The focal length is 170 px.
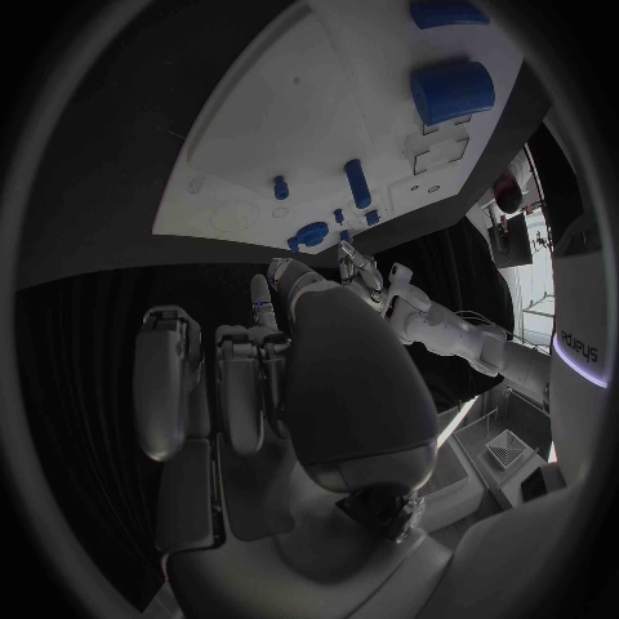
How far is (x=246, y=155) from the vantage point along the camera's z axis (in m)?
0.105

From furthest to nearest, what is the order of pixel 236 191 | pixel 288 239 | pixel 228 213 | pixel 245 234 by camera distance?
pixel 288 239 → pixel 245 234 → pixel 228 213 → pixel 236 191

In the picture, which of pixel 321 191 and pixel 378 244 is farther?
pixel 378 244

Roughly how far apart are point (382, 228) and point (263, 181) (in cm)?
38.8

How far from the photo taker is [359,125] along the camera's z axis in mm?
101

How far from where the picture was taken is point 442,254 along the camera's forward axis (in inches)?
45.26

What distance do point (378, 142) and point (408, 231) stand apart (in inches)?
18.60

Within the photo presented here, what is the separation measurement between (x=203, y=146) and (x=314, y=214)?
0.649 feet

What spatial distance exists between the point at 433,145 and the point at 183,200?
0.257 metres

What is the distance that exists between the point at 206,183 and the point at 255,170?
0.051m

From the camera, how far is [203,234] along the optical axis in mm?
205

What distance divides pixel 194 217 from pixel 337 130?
6.54 inches

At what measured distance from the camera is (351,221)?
320 millimetres

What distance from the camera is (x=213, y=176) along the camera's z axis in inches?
4.94

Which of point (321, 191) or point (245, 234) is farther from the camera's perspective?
point (245, 234)

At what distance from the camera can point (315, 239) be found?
316mm

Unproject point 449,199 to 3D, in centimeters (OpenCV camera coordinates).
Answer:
(33.9, -20.6, 28.8)

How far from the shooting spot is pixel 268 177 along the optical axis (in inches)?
5.33

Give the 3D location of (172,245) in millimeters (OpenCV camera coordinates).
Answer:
(-191, -74, 201)

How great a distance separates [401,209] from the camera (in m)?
0.302

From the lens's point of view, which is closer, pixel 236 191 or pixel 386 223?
pixel 236 191

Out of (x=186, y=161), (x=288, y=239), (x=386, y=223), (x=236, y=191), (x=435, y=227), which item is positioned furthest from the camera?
(x=435, y=227)

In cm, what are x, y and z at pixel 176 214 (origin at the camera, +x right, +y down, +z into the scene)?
(-13.9, -8.2, 14.7)
